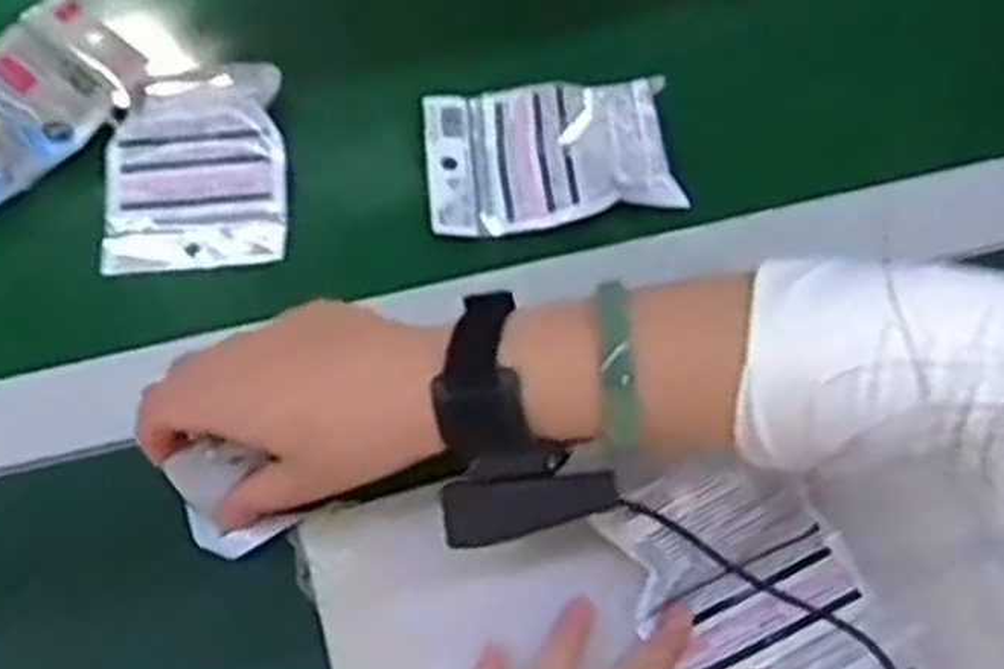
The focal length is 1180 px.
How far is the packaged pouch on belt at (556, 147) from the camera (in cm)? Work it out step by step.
Edge pixels: (426, 171), (664, 144)
Real size ≈ 12.9 cm
Apparent size = √((664 - 426)² + (171 - 144)²) = 240 px
Distance from the camera = focal length × real size / apparent size = 1180 × 12.9 / 240 = 63.4 cm
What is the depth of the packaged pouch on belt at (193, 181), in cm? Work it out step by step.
Edge pixels: (202, 70), (201, 270)
Real size ≈ 11.0 cm
Apparent size = √((202 - 201)² + (270 - 70)²) = 200 px
Distance from the camera = focal length × real size / apparent size = 1180 × 11.0 / 200 = 64.9 cm
